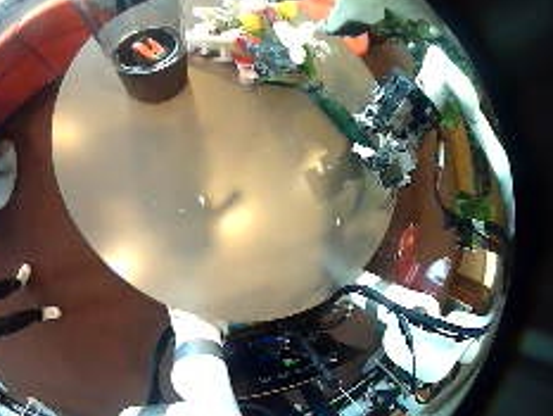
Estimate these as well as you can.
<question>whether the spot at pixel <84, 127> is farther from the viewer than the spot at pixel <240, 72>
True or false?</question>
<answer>False</answer>
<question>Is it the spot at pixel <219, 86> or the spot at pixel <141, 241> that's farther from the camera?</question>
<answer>The spot at pixel <219, 86></answer>
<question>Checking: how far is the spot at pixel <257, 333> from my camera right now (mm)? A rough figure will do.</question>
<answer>About 423 mm</answer>
